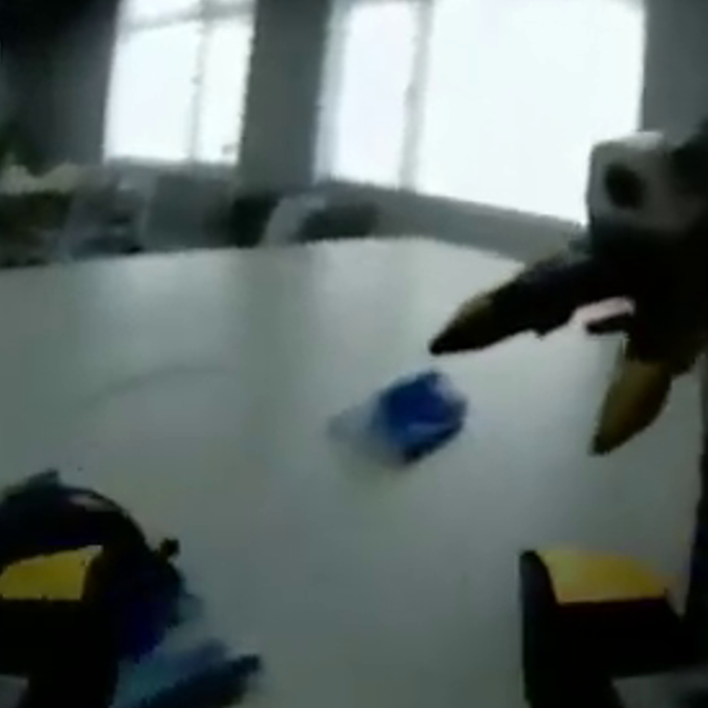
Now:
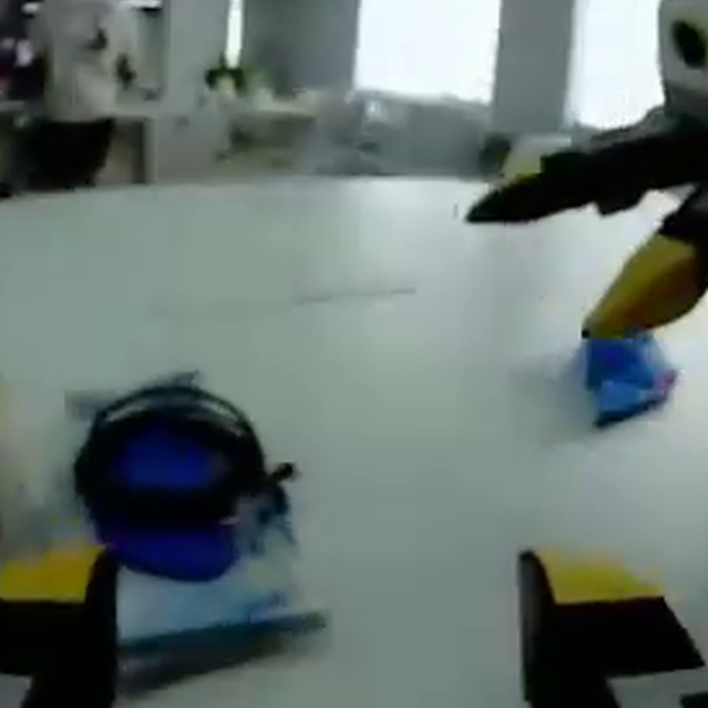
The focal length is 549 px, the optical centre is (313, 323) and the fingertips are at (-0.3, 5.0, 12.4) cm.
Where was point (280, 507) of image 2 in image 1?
[176, 581]
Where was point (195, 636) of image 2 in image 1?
[148, 706]
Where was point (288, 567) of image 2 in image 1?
[203, 630]
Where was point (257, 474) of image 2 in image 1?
[144, 554]
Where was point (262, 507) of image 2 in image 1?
[160, 583]
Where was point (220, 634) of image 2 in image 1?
[168, 697]
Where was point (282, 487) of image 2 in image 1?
[171, 562]
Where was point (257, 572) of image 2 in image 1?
[178, 640]
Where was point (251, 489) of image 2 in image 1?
[151, 569]
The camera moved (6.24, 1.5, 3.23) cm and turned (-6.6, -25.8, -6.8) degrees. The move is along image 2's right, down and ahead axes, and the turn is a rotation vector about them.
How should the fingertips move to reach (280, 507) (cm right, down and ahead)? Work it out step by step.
In image 1: (176, 581)
Lens distortion: too large to triangulate
Depth ≈ 28.7 cm
Right of the camera ≈ -1.8 cm
Down from the camera ≈ 10.0 cm
From the fingertips = (right, down, depth) - fingertips = (-1.8, 10.0, 28.7) - (-0.3, 5.0, 12.4) = (-1.5, 5.0, 16.3) cm
Would the fingertips close on that exact spot? no
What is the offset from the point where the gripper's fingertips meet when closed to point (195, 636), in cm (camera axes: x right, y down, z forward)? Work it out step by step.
In image 1: (148, 706)
Lens distortion: too large to triangulate
Depth ≈ 19.7 cm
Right of the camera ≈ -4.9 cm
Down from the camera ≈ 13.0 cm
From the fingertips = (right, down, depth) - fingertips = (-4.9, 13.0, 19.7) - (-0.3, 5.0, 12.4) = (-4.6, 8.0, 7.3) cm
Would the fingertips close on that exact spot? no
